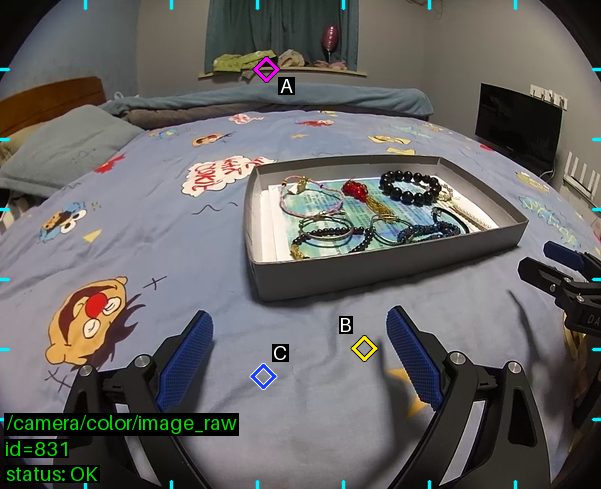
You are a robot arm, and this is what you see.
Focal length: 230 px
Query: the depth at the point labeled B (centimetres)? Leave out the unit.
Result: 12.2
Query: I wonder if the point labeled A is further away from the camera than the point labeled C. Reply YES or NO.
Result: YES
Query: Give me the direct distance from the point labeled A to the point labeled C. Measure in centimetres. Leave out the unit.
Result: 230.9
